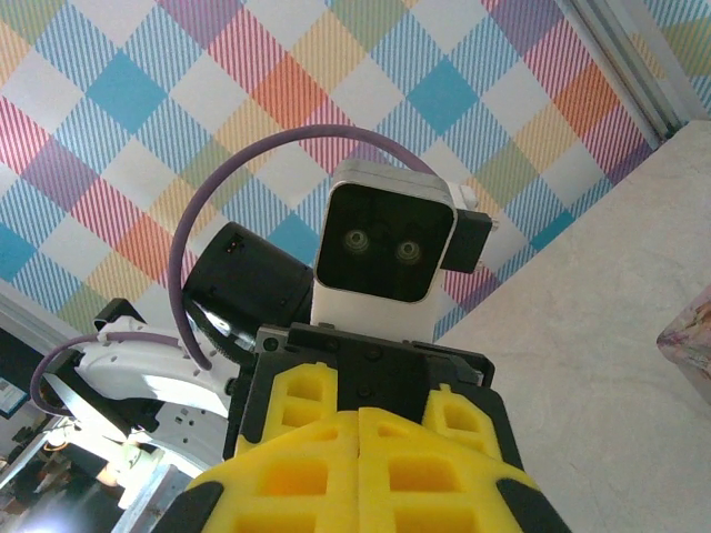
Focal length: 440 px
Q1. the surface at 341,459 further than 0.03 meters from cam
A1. yep

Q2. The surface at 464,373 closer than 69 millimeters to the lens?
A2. nope

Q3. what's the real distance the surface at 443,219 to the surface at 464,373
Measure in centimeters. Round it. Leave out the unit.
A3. 5

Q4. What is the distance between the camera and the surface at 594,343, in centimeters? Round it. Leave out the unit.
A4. 53

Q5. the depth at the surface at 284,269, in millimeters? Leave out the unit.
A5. 243

